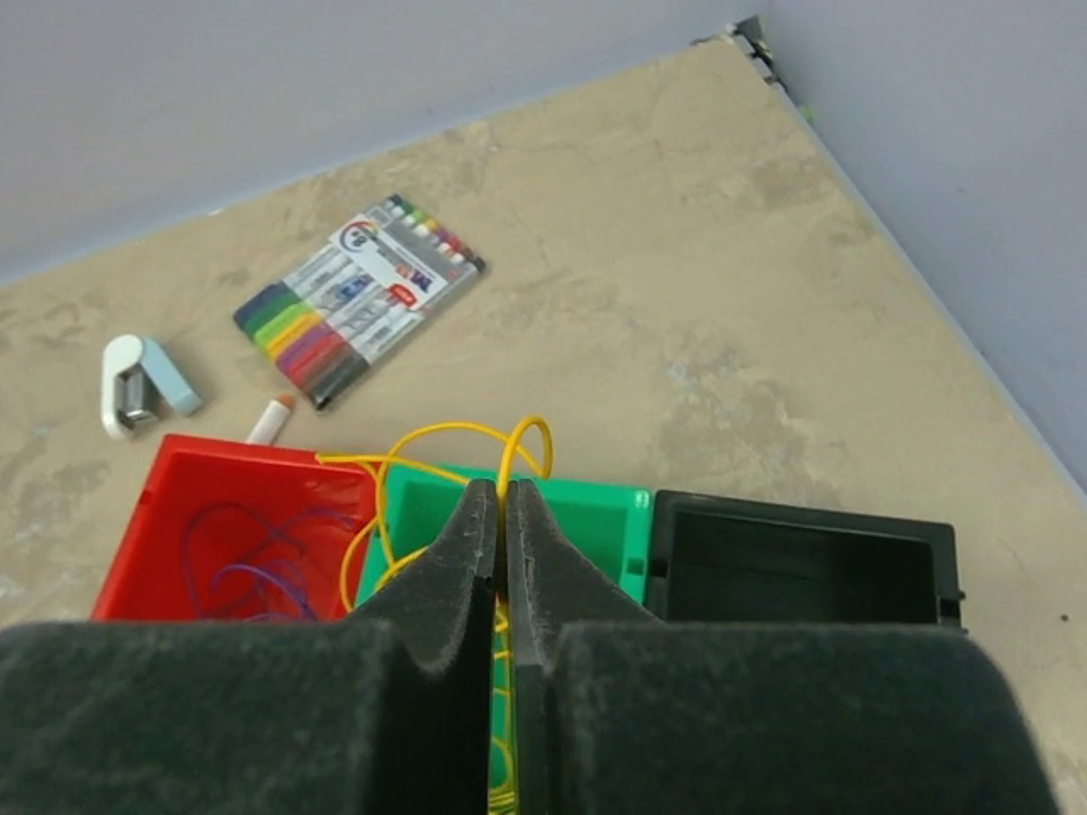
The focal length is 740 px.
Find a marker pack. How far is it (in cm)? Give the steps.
Position in the image: (328, 321)
Opposite edges: (275, 363), (439, 226)
Apparent size = sqrt((439 - 275)^2 + (363 - 226)^2) = 214 px
Real size: about 14.0 cm
Distance from the camera = focal length * real size / apparent size = 740 * 14.0 / 214 = 48.4 cm
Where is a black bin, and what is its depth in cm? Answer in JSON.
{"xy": [753, 561], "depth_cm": 35.3}
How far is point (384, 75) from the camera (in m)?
0.504
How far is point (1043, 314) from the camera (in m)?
0.397
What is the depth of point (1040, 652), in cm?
34.1
